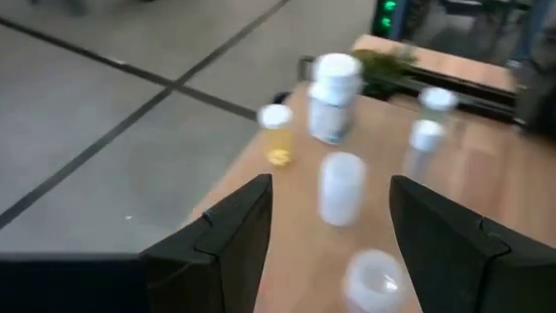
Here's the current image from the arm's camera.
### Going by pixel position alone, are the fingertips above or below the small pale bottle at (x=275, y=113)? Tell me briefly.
In the picture, the fingertips are below the small pale bottle at (x=275, y=113).

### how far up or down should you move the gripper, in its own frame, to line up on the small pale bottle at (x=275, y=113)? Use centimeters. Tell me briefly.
Move 2.5 centimetres down.

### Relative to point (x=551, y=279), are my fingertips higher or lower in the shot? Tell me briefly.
The fingertips are higher in the shot.

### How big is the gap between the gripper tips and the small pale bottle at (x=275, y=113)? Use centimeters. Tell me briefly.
Something like 18.6 centimetres.

